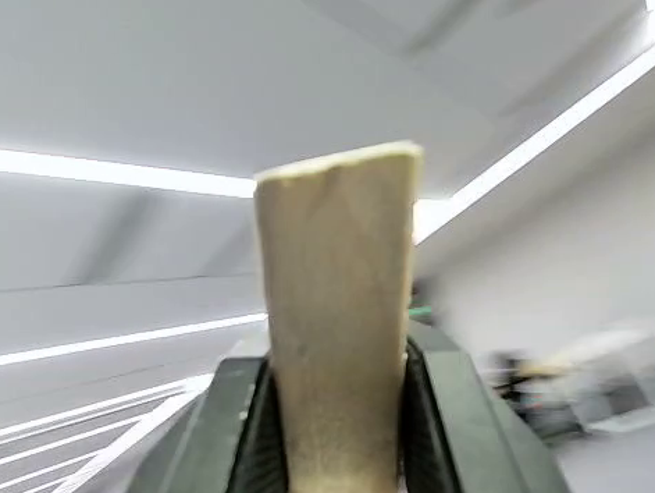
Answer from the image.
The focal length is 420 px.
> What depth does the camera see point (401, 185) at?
Maybe 65 millimeters.
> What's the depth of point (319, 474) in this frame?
Its depth is about 76 millimeters.
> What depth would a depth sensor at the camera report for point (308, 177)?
Approximately 65 millimeters.
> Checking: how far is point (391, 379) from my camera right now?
It's roughly 72 millimeters from the lens.
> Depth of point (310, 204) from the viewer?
I'd say 66 millimeters.
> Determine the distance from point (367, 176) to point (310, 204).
roughly 10 millimeters
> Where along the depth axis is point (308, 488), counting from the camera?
Close to 78 millimeters.
